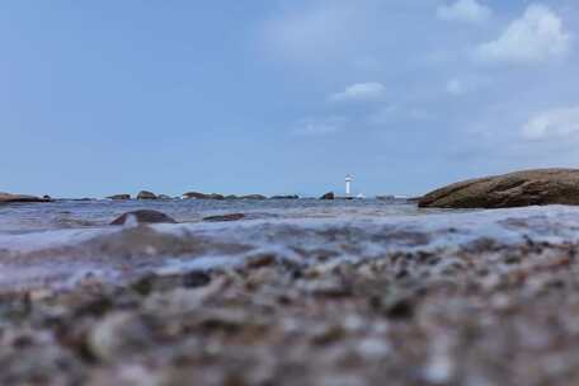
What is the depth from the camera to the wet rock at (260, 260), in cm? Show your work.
Opposite edges: (246, 264), (276, 258)
Physical span parallel to the image plane ≈ 17.3 cm
Span in the image = √((276 - 246)² + (264 - 258)²) = 31 px
Focal length ≈ 450 px
Distance from the camera = focal length · physical span / span in the image = 450 · 17.3 / 31 = 251.1 cm
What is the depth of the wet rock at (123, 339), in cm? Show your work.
Opposite edges: (87, 345), (148, 323)
Physical span parallel to the image plane ≈ 17.3 cm
Span in the image = √((148 - 87)² + (345 - 323)²) = 65 px
Distance from the camera = focal length · physical span / span in the image = 450 · 17.3 / 65 = 119.8 cm
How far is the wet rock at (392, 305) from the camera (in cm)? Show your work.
Opposite edges: (369, 299), (415, 306)
Physical span parallel to the image plane ≈ 14.5 cm
Span in the image = √((415 - 369)² + (306 - 299)²) = 47 px
Distance from the camera = focal length · physical span / span in the image = 450 · 14.5 / 47 = 138.8 cm
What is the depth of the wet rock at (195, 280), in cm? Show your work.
Opposite edges: (183, 280), (210, 277)
Physical span parallel to the image plane ≈ 13.6 cm
Span in the image = √((210 - 183)² + (280 - 277)²) = 27 px
Distance from the camera = focal length · physical span / span in the image = 450 · 13.6 / 27 = 226.7 cm
